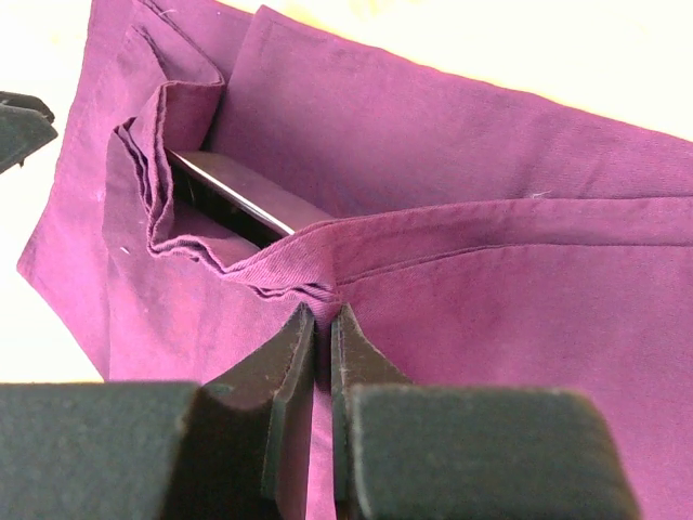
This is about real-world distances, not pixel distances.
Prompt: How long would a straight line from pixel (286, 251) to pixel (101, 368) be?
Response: About 12.9 inches

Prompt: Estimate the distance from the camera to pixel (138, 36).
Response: About 12.9 inches

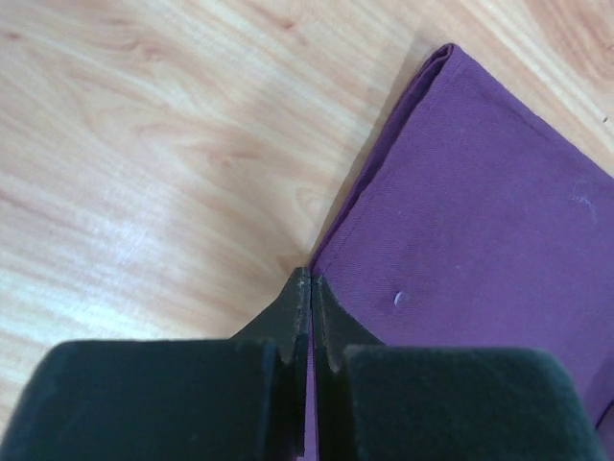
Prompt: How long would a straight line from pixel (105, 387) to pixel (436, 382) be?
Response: About 1.1 inches

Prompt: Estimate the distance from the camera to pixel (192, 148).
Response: About 5.2 inches

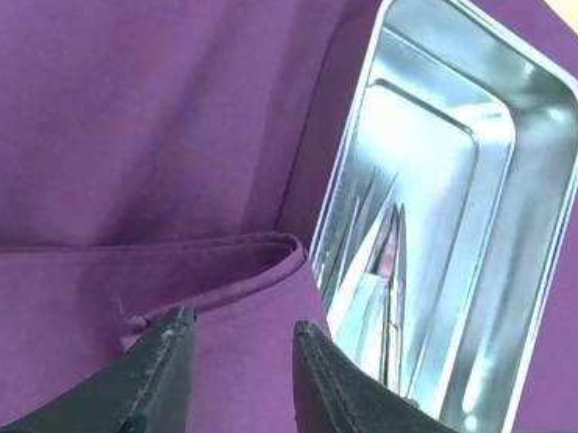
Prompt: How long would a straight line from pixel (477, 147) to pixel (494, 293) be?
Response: About 3.4 inches

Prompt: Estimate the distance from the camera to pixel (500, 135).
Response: About 14.8 inches

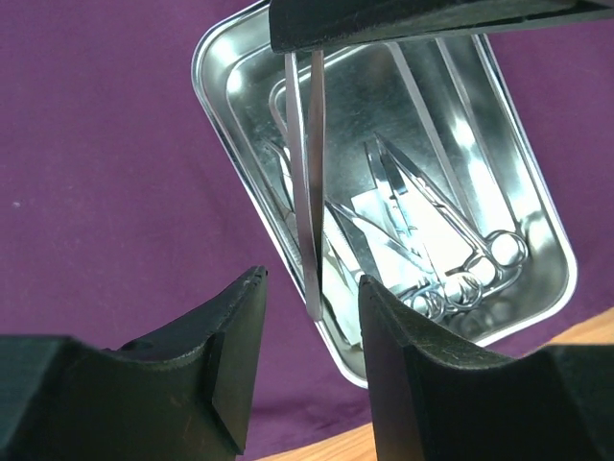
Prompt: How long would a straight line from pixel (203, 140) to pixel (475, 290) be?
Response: About 8.6 inches

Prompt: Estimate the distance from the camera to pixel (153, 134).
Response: About 10.1 inches

